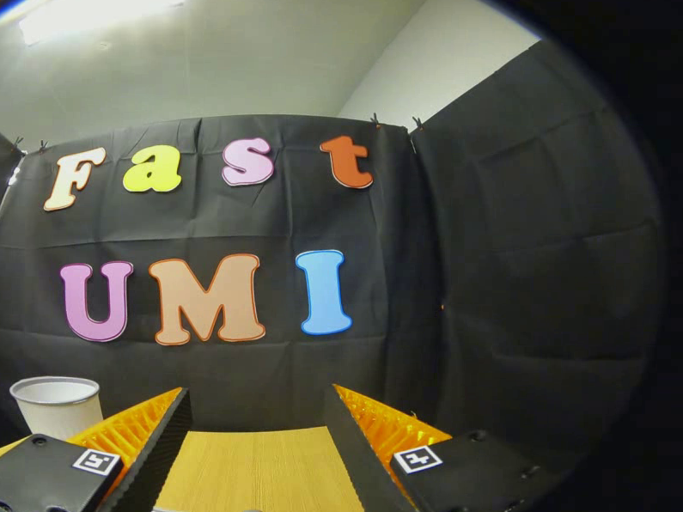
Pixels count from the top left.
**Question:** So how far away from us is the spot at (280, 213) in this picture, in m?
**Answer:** The spot at (280, 213) sits about 0.806 m away.

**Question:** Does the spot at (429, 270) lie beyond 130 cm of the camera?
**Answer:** No

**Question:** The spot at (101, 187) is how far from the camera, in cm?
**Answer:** 64.5 cm from the camera.

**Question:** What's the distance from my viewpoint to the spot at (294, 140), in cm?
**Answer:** Depth: 88.7 cm.

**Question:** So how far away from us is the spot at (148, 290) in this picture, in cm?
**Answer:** 63.1 cm or so.

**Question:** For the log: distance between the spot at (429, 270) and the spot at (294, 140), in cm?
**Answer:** About 66.0 cm, straight-line.

